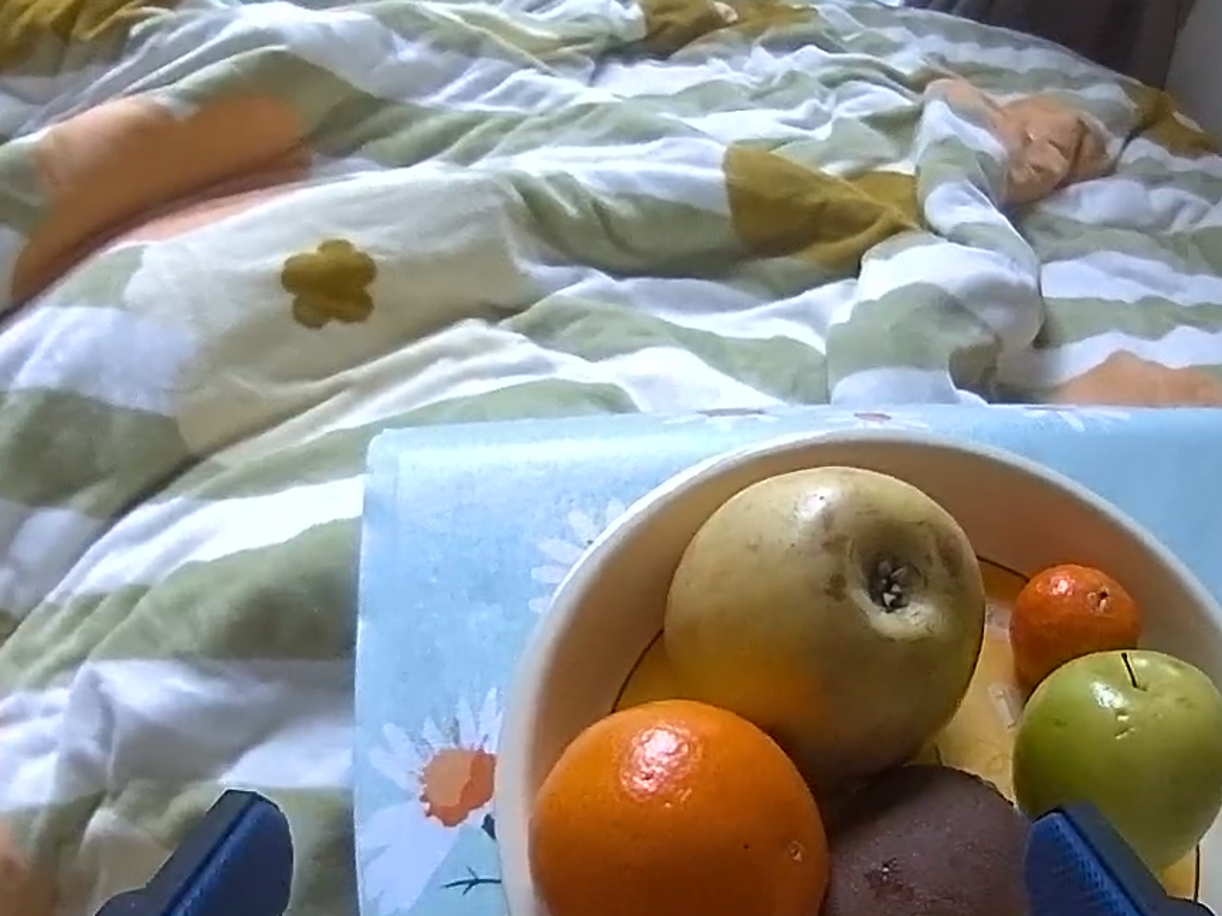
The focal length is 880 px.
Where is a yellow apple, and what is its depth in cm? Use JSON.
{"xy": [825, 614], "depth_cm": 16.3}
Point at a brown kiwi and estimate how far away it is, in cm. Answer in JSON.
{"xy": [917, 912], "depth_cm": 15.1}
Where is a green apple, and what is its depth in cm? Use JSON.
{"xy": [1123, 756], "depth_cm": 16.0}
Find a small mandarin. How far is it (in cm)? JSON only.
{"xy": [1076, 621], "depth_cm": 20.2}
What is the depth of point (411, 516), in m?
0.25
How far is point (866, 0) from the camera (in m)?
1.05
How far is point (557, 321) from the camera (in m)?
0.56
